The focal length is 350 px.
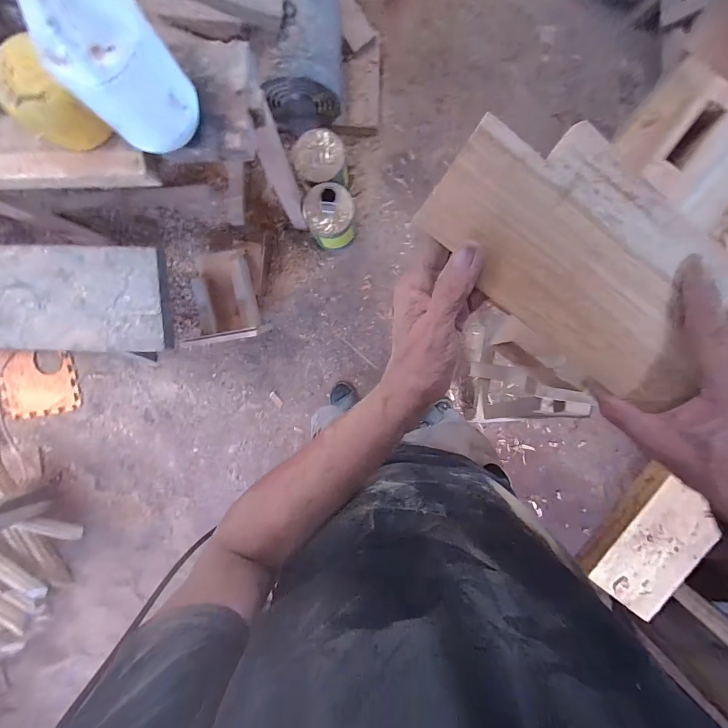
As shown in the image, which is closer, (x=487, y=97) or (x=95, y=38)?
(x=95, y=38)

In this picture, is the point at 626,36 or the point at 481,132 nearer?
the point at 481,132

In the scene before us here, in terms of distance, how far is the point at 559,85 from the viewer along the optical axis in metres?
1.215

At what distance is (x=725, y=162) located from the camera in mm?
373

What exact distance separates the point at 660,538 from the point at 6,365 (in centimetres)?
192.6

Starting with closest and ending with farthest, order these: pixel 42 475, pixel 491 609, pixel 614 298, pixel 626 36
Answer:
pixel 491 609
pixel 614 298
pixel 626 36
pixel 42 475

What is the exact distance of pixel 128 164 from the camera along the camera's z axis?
0.660 metres

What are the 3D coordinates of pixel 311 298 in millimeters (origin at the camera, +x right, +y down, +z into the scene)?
(-193, -238, 1281)

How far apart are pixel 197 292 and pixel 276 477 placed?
1091 mm

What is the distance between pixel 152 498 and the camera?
1310mm

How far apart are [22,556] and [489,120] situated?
187.8cm

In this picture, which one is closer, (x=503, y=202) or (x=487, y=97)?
(x=503, y=202)

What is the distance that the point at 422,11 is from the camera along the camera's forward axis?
1.204 m

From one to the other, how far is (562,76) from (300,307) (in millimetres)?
1201

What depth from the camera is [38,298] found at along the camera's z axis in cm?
91.0

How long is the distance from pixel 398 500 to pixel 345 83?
1.317 meters

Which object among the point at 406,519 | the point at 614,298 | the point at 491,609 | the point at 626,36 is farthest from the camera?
the point at 626,36

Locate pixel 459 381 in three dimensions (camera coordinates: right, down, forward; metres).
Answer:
(0.354, 0.065, 1.300)

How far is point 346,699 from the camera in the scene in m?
0.164

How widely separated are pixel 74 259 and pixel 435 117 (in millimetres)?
1218

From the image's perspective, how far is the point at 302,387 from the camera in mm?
1332

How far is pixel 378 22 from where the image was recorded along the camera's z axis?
119.8 cm

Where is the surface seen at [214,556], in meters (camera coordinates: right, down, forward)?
(-0.127, 0.164, 0.298)
